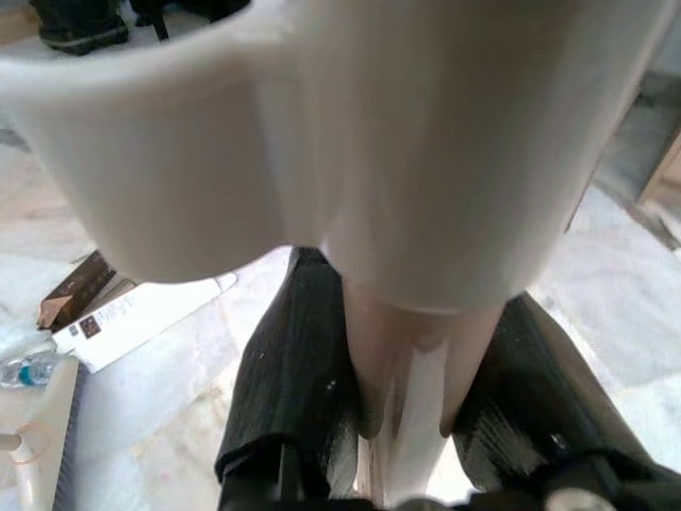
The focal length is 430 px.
Prompt: Pick the farther one: the point at x=354, y=382 or the point at x=57, y=402.
Response: point at x=57, y=402

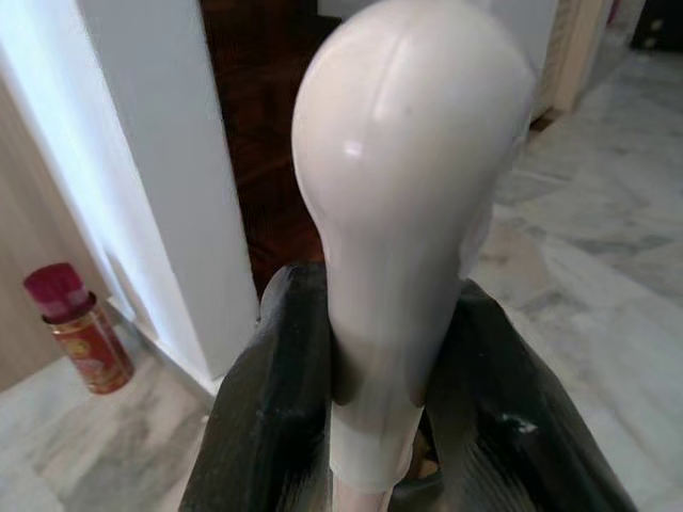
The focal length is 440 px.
Prompt: Pick the farther one: the point at x=297, y=270 or the point at x=136, y=409.
Response: point at x=136, y=409

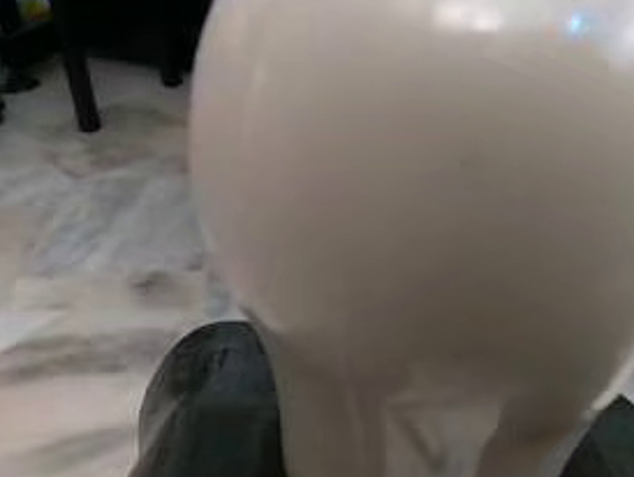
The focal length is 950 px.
Prompt: Pick the farther one: the point at x=482, y=181 or the point at x=28, y=473.
Response: point at x=28, y=473

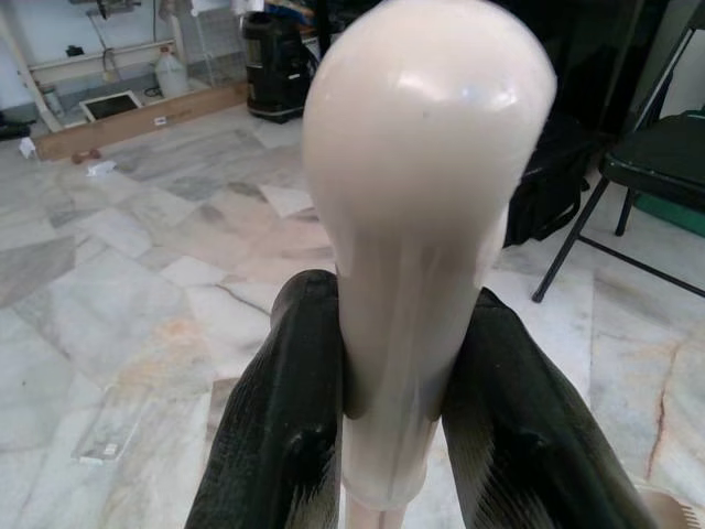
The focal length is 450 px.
Prompt: Pick the farther one: the point at x=126, y=507 or the point at x=77, y=248.
Response: point at x=77, y=248

